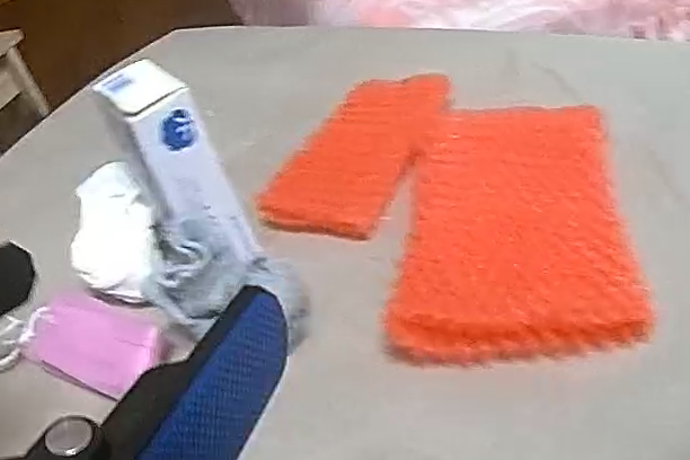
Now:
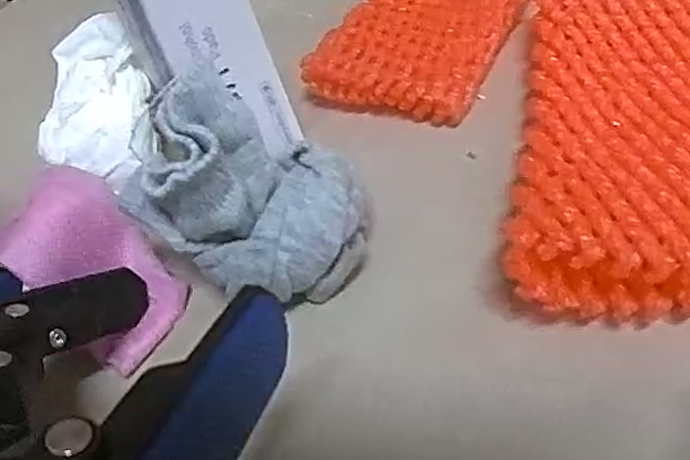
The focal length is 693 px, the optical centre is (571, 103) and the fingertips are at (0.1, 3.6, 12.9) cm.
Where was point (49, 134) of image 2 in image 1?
[79, 249]
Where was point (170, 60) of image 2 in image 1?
[171, 202]
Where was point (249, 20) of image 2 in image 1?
[219, 174]
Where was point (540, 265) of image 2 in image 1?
[408, 326]
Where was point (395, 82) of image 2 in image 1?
[323, 210]
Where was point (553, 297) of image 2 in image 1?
[417, 345]
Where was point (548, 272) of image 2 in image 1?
[413, 330]
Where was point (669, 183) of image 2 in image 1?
[496, 271]
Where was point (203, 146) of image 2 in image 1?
[199, 255]
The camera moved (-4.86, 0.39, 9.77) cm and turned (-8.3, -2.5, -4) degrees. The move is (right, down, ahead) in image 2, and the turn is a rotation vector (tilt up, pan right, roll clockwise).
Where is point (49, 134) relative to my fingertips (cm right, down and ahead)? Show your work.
Same point in image 1: (79, 249)
Lens distortion: too large to triangulate
Depth ≈ 19.9 cm
Right of the camera ≈ -19.0 cm
Down from the camera ≈ 1.1 cm
Offset = (right, down, depth) - fingertips = (-19.0, 1.1, 19.9) - (0.1, 3.6, 12.9) = (-19.1, -2.5, 7.0) cm
Between the fingers? no
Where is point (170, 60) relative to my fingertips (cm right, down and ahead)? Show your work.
Same point in image 1: (171, 202)
Lens distortion: too large to triangulate
Depth ≈ 17.2 cm
Right of the camera ≈ -11.3 cm
Down from the camera ≈ -1.2 cm
Offset = (right, down, depth) - fingertips = (-11.3, -1.2, 17.2) - (0.1, 3.6, 12.9) = (-11.4, -4.8, 4.3) cm
Between the fingers? no
